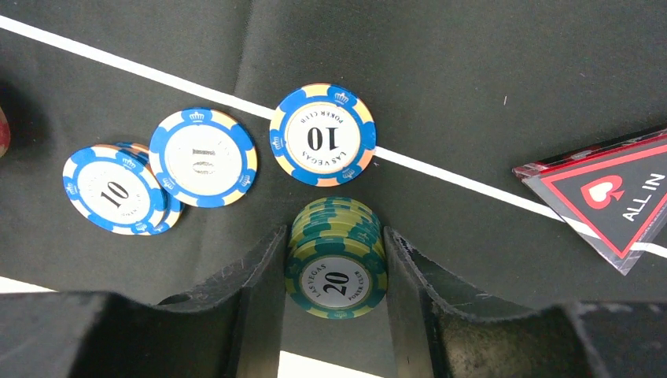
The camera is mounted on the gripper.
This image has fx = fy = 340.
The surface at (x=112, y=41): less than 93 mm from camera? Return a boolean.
false
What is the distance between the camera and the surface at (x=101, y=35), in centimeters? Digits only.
11.6
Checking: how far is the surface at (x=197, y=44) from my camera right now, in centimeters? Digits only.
11.6
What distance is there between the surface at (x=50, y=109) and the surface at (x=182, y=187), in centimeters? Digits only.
5.7
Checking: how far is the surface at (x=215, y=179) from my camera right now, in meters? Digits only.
0.133
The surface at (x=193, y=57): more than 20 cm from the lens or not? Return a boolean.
false
